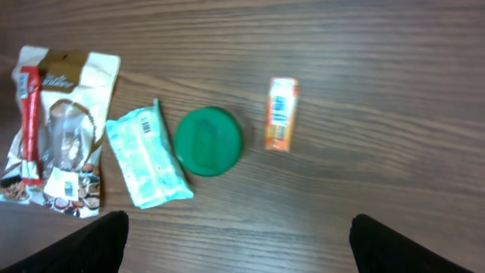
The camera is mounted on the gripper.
Which direction and how far sideways to align the fingertips with the red wrapper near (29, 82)?
A. right: 28 cm B. left: 28 cm
Answer: B
Still short of the green packet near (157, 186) after the jaws advance 8 cm straight ahead?
A. Yes B. No
Answer: A
Figure out whether the green lid lies left or right of the hand.
A. left B. right
Answer: A
how far ahead along the gripper direction is the green lid
A. 26 cm B. 13 cm C. 50 cm D. 97 cm
Answer: B
What's the horizontal offset of the green packet from the tool tip in this view?
A. left: 11 cm B. right: 11 cm
Answer: A
What distance is the red wrapper from the camera at?
A. 32 cm B. 68 cm C. 147 cm
Answer: A
